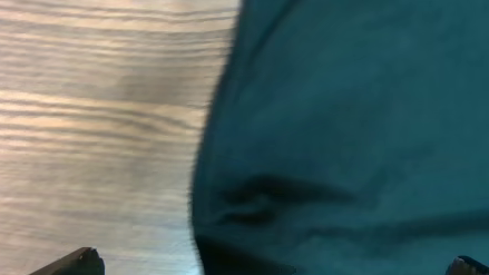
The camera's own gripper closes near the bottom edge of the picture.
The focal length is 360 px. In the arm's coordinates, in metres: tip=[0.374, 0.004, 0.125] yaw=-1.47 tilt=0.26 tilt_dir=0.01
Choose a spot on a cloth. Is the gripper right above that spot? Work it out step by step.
Cloth: pixel (417, 138)
Spot straight below the gripper: (270, 155)
Offset right in the image ≈ 0.091 m
Offset up in the image ≈ 0.011 m
Image right, in the arm's axes = (cos(yaw), sin(yaw)) = (cos(-1.47), sin(-1.47)) = (0.101, -0.995)
Image up, in the arm's axes = (-sin(yaw), cos(yaw)) = (0.995, 0.101)
Move = offset right * image right + offset up * image up = 0.091 * (0.101, -0.995) + 0.011 * (0.995, 0.101) = (0.020, -0.089) m
Goal = tip + move = (0.374, 0.004) + (0.020, -0.089) = (0.394, -0.085) m
Distance to move = sqrt(0.020^2 + (-0.089)^2) = 0.091 m
Lined up (within 0.02 m)? 0.091 >= 0.02, so no
